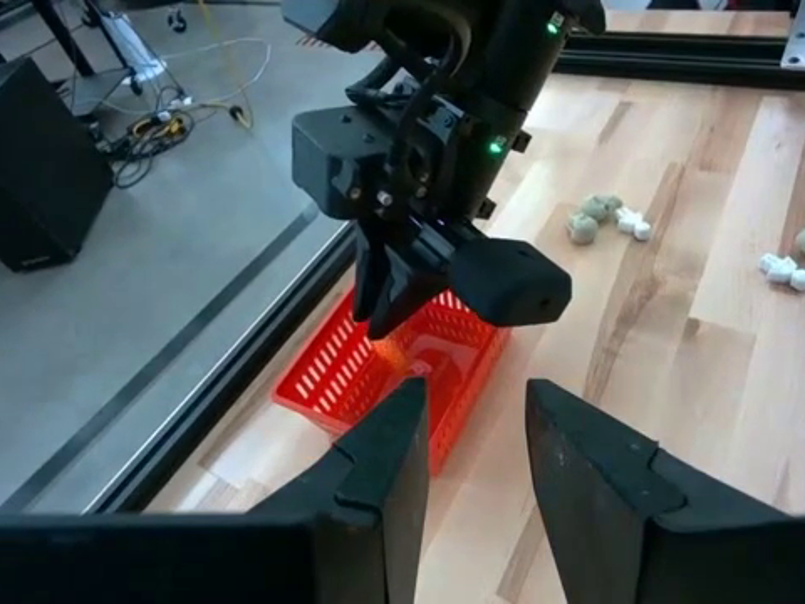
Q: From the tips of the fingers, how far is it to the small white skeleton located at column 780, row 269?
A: Close to 0.360m.
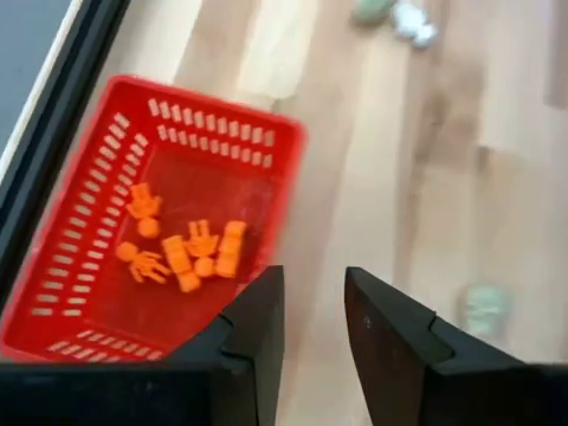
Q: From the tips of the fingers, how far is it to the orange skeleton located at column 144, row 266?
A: Close to 0.149m.
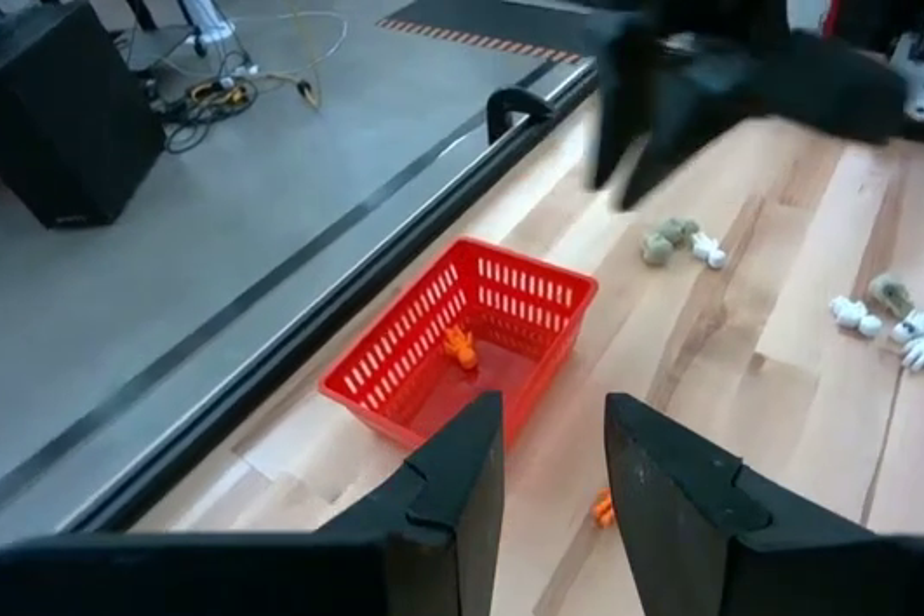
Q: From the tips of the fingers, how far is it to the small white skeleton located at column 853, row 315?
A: Close to 0.359m.
